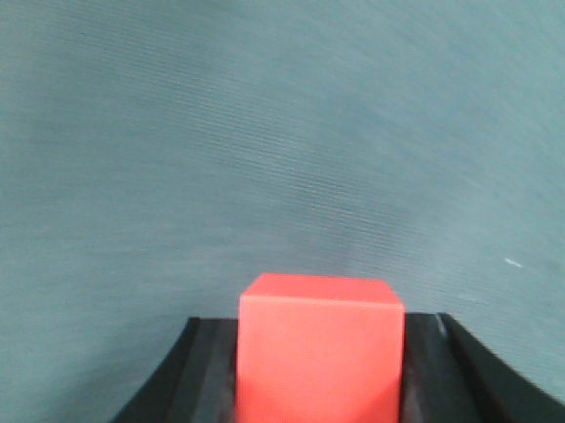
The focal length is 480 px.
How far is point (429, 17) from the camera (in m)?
0.161
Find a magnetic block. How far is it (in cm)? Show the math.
Location: (321, 365)
Edges: (236, 365), (401, 373)
Size in pixels = √((401 - 236)² + (373 - 365)²) = 165 px
Real size ≈ 3.4 cm
Depth = focal length · real size / size in pixels = 480 · 3.4 / 165 = 9.9 cm
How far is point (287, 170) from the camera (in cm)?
15.8
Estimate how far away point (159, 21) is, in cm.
15.2
